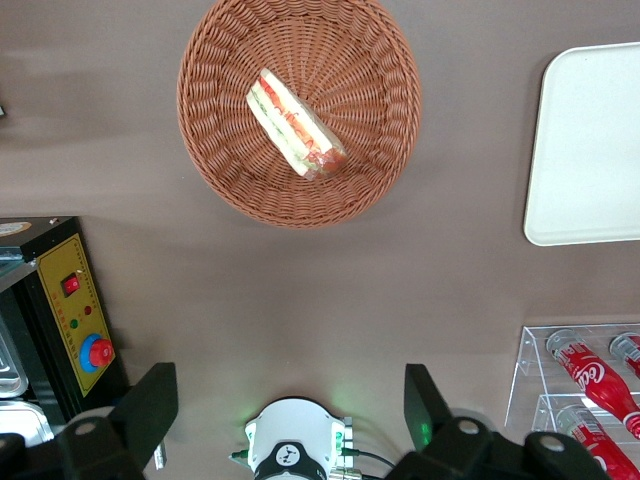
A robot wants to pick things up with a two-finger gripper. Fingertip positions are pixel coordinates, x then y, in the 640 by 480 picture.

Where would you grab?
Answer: [[280, 158], [320, 115]]

